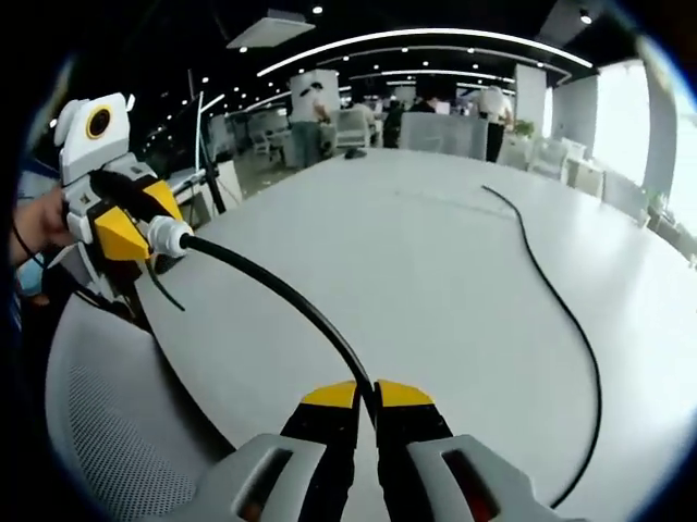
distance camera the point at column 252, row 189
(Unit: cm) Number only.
326.0

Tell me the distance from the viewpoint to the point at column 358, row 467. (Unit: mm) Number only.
137

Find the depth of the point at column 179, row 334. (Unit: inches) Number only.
10.0

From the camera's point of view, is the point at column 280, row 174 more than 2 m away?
yes

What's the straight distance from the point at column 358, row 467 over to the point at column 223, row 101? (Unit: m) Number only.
6.065

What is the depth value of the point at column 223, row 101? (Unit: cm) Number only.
348.4

